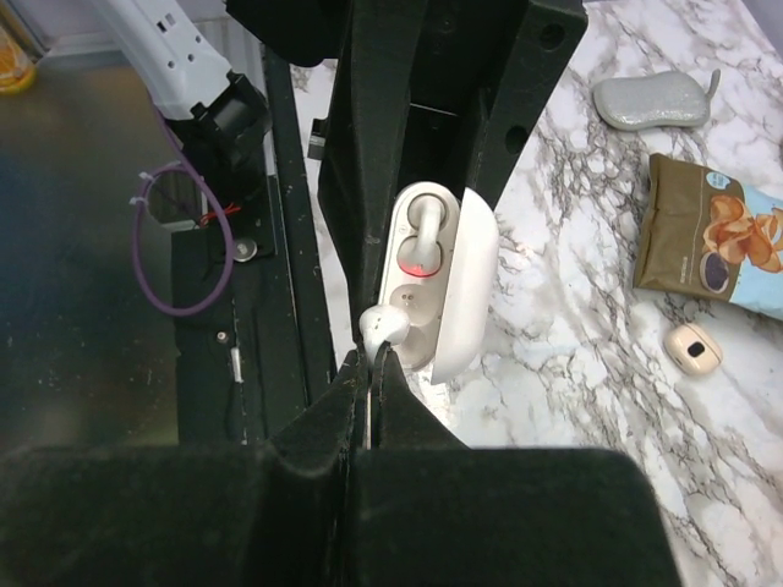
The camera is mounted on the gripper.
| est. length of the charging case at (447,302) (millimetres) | 60 |
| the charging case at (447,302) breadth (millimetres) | 36 |
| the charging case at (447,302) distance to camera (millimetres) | 151 |
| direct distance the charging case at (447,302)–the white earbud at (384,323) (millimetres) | 21 |
